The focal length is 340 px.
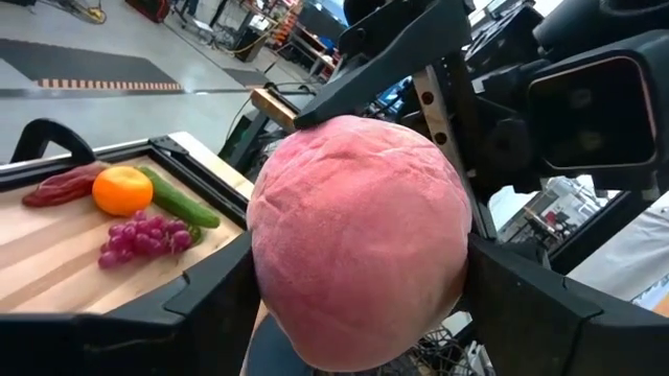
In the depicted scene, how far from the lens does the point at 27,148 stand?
1.644ft

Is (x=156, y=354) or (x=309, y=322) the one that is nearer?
(x=156, y=354)

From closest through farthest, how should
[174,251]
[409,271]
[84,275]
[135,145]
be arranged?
1. [409,271]
2. [84,275]
3. [174,251]
4. [135,145]

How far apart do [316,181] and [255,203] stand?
0.86 inches

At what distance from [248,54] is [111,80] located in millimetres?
3182

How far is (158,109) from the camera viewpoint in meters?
2.734

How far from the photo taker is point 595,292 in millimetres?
67

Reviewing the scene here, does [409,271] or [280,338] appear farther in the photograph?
[280,338]

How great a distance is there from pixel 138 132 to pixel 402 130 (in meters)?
2.619

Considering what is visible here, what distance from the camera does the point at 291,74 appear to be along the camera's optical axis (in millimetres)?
5594

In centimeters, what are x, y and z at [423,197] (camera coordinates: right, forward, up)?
(2.3, 9.0, -0.2)

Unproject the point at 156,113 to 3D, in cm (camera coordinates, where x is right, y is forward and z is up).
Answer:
(-142.9, 266.3, 61.3)

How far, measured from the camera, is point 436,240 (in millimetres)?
89

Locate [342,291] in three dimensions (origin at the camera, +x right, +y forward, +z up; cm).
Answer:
(0.1, 8.2, -2.5)

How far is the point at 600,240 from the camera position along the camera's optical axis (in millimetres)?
557

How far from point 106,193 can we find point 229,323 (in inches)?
19.66

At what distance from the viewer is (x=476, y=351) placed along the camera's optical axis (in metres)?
0.644

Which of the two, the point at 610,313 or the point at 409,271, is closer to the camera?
the point at 610,313

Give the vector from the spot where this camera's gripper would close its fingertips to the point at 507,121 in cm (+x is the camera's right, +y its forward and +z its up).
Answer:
(6.7, 4.2, 5.0)

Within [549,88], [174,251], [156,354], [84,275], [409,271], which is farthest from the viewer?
[174,251]

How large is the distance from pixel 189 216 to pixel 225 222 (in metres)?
0.109

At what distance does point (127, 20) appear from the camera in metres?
3.958

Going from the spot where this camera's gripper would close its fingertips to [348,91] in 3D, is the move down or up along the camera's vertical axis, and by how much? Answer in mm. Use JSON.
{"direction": "up", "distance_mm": 56}

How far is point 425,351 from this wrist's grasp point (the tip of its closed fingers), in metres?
0.658

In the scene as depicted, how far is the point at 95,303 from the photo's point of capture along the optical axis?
15.02 inches

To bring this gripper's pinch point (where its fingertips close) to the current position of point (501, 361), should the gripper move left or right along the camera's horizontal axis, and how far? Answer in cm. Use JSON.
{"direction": "right", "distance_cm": 3.1}

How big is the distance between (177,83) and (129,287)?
3.475m
